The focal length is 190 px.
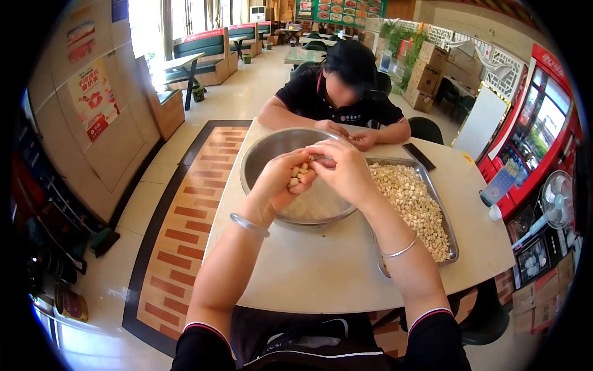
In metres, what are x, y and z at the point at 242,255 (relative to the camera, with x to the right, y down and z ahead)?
(-0.085, 0.103, 0.268)

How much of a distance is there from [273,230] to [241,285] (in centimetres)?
17.4

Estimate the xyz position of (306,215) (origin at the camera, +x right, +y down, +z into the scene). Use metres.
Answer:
(0.017, 0.065, 0.431)

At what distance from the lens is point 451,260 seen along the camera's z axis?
1.181 feet

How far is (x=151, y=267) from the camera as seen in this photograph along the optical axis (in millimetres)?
916

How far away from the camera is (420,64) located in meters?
2.044

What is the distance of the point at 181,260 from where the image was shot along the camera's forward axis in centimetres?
100.1

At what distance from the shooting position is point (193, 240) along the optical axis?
1.106m

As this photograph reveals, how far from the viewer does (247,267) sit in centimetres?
27.7

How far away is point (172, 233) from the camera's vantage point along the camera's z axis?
3.624ft

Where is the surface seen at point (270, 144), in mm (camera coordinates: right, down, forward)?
(-61, -95, 407)

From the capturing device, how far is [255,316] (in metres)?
0.531

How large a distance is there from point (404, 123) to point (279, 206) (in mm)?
657

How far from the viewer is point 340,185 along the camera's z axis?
0.274 meters
